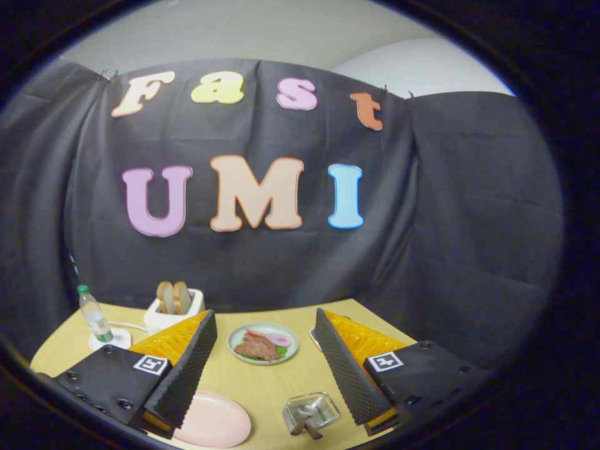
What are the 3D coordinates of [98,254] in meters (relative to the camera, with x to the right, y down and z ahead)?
(-0.797, 0.128, 0.508)

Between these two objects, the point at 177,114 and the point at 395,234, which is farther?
the point at 395,234

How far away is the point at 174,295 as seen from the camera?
0.37 m

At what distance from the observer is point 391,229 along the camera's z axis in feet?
2.98

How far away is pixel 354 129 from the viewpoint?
2.739 ft

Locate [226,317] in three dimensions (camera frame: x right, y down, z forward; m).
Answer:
(-0.246, 0.372, 0.610)

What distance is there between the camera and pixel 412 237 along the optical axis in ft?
3.07

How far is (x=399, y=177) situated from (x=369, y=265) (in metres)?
0.49

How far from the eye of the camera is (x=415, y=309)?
0.82 meters

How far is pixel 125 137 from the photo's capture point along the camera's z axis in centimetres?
51.9

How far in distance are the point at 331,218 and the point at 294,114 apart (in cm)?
52.3

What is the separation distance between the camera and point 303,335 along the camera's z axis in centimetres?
56.0

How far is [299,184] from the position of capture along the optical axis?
0.77 m

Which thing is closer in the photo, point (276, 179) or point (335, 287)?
point (276, 179)

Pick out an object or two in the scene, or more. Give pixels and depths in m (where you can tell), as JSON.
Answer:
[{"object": "light wooden table", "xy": [265, 381], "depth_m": 0.337}, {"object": "pale green plate", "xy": [263, 343], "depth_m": 0.451}, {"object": "white toaster", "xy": [174, 312], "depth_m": 0.374}, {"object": "plastic bottle", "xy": [94, 314]}, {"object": "pink plate", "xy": [215, 421]}, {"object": "wire cutlery holder", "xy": [312, 409]}]

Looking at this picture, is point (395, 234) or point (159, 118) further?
point (395, 234)

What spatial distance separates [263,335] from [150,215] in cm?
60.9

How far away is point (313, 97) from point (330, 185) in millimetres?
487
